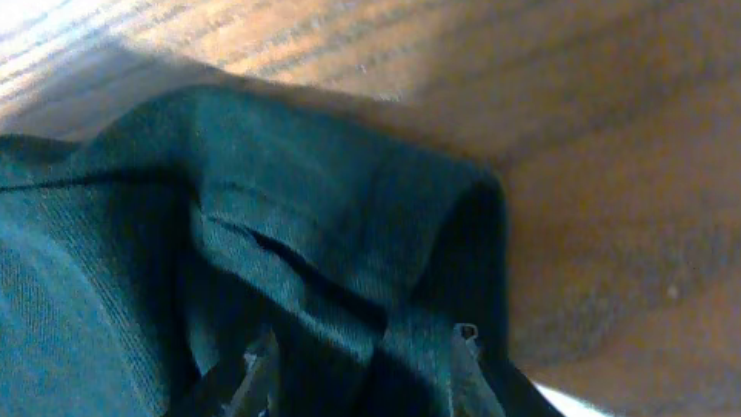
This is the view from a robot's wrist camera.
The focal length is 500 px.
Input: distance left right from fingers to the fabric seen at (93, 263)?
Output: left by 2.1 inches
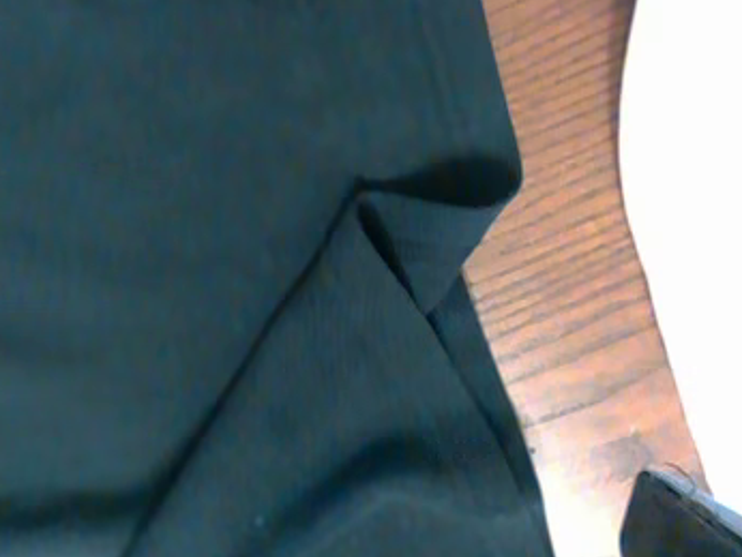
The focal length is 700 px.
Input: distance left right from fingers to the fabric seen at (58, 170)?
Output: left by 2.9 inches
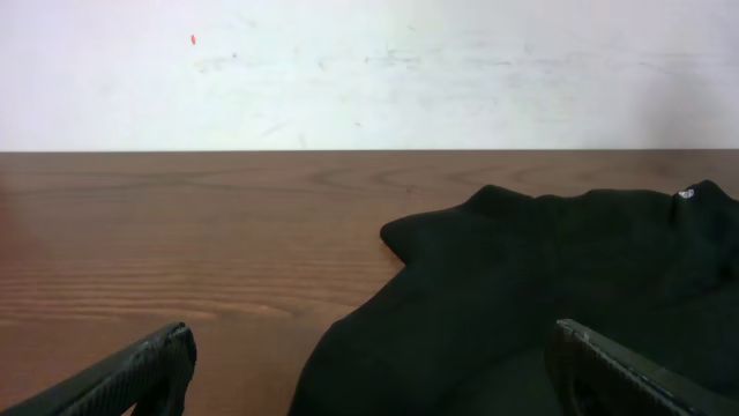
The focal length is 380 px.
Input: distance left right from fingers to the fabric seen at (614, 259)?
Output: right by 9.9 inches
